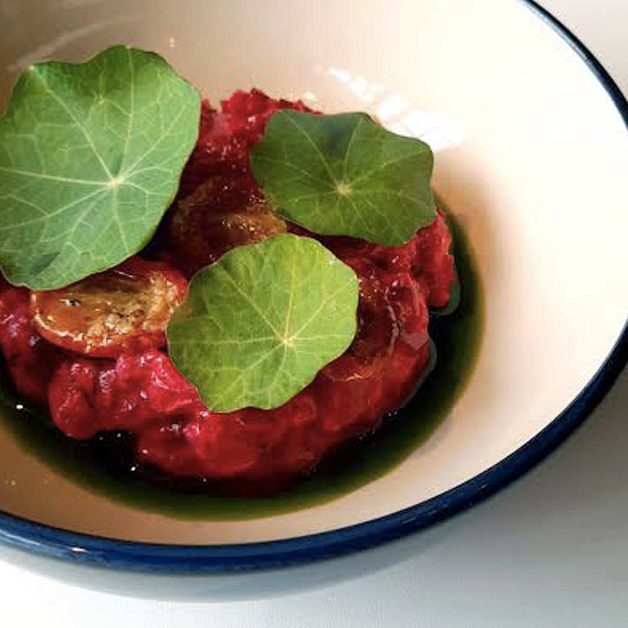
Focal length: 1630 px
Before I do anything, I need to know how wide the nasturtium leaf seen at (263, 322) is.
about 3.9 cm
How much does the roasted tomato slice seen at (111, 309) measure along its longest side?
about 3.3 cm
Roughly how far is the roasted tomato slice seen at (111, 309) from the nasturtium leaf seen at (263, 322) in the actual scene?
about 3.5 cm
